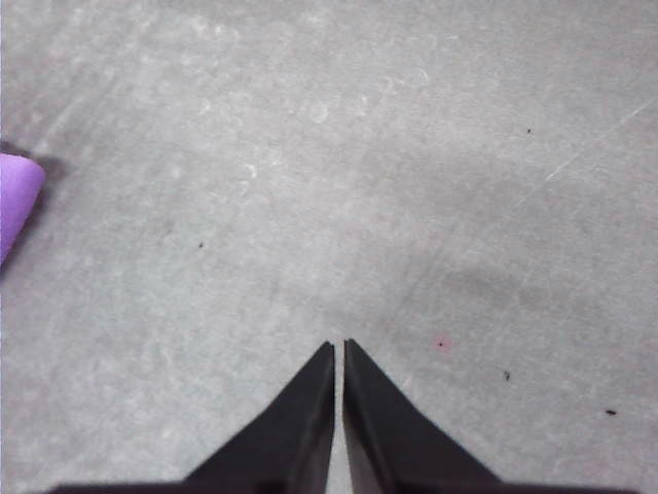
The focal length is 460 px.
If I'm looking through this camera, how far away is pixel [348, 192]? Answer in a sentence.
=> Looking through the camera, pixel [348, 192] is about 29.4 cm away.
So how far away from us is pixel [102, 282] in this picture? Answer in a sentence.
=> The range from the camera to pixel [102, 282] is 29.3 cm.
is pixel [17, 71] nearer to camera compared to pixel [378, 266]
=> No.
